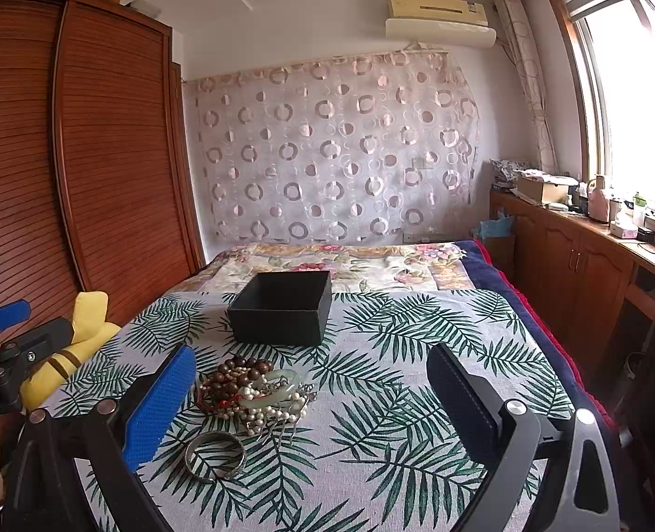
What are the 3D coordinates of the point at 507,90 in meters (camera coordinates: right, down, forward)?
(1.501, -1.431, 1.655)

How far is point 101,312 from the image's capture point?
57.9 cm

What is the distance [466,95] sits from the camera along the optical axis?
1739 mm

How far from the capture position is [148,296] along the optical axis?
3.591ft

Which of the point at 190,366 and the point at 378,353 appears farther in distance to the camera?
the point at 378,353

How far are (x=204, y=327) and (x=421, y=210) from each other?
201.4cm

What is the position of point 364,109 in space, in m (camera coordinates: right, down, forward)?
(0.291, -1.170, 1.907)

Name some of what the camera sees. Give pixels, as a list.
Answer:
- box (283, 307)
- pale green bangle (274, 391)
- metal bangle (215, 458)

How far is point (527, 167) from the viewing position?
1705 mm

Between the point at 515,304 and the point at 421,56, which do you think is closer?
the point at 515,304

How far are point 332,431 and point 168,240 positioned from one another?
1316 millimetres

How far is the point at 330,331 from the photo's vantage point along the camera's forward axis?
40.3cm

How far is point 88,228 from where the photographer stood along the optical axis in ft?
2.46

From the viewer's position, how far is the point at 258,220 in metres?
2.31

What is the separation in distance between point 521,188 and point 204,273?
6.605 ft

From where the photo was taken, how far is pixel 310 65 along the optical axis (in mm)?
1811

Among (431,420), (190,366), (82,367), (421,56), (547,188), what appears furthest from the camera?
(421,56)

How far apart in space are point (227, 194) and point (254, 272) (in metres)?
1.22
